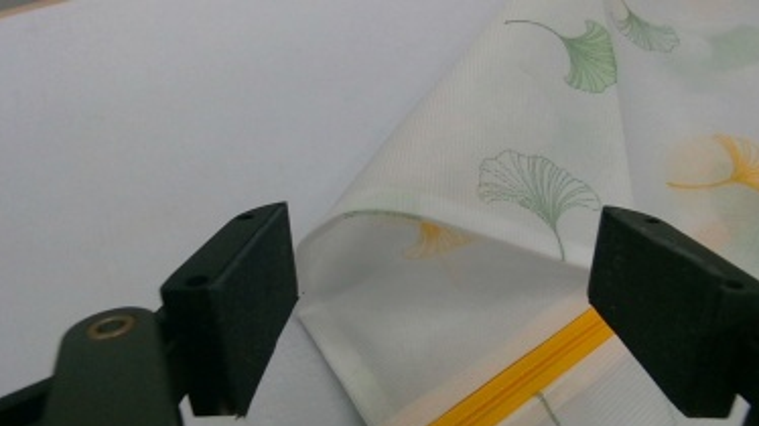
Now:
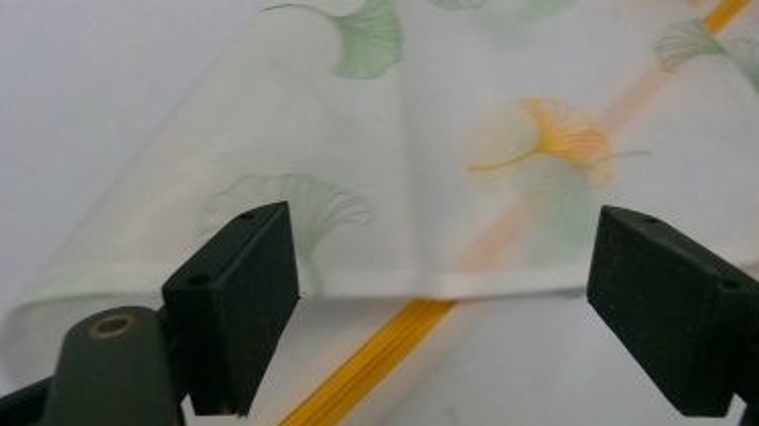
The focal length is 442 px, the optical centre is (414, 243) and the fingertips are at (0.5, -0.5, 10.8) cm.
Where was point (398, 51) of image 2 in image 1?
[615, 75]
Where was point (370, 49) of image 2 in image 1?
[593, 69]
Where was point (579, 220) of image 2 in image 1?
out of view
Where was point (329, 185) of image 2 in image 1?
[566, 172]
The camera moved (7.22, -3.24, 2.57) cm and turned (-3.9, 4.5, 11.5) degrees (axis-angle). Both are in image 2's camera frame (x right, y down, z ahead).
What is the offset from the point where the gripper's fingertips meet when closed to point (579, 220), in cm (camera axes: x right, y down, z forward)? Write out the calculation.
In image 1: out of view, so can't triangulate
Depth by eye ≈ 17.1 cm
Right of the camera = (x - centre x) · depth / focal length = (579 - 414) · 17.1 / 442 = 6.4 cm
Down from the camera = (y - centre y) · depth / focal length = (220 - 243) · 17.1 / 442 = -0.9 cm
From the fingertips = (right, down, depth) - fingertips = (6.4, -0.9, 17.1) - (0.5, -0.5, 10.8) = (5.9, -0.4, 6.3) cm
Between the fingers? no
